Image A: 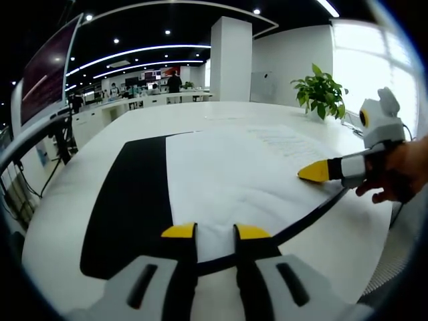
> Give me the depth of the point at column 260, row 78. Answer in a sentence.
The distance between the lens and the point at column 260, row 78 is 118.4 in.
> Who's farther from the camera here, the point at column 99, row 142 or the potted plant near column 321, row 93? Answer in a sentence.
Of the pair the point at column 99, row 142 and the potted plant near column 321, row 93, the one farther out is the potted plant near column 321, row 93.
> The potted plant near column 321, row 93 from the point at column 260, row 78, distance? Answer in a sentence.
The distance from the potted plant near column 321, row 93 to the point at column 260, row 78 is 118.0 in.
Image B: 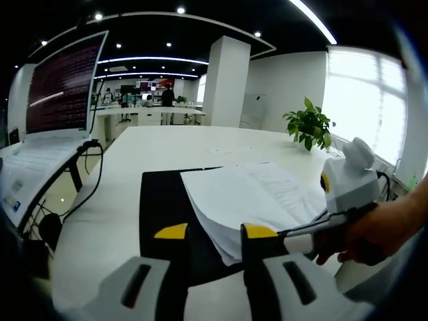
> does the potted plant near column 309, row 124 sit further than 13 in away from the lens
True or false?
true
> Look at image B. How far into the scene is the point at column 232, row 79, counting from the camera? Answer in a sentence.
The point at column 232, row 79 lies at roughly 103.4 in from the camera.
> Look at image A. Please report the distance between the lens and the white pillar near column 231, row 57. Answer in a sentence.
The distance from the camera to the white pillar near column 231, row 57 is 88.7 in.
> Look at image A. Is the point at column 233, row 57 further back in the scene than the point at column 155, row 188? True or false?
true
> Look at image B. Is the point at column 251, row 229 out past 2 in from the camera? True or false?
true
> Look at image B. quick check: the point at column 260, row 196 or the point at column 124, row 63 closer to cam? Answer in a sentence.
Of the point at column 260, row 196 and the point at column 124, row 63, the lower depth value goes to the point at column 260, row 196.
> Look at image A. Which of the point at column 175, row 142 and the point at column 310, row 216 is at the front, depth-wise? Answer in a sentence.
From the camera's viewpoint, the closer of the point at column 175, row 142 and the point at column 310, row 216 is the point at column 310, row 216.
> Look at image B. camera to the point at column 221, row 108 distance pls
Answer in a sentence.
The camera sees the point at column 221, row 108 at a depth of 111.7 in.
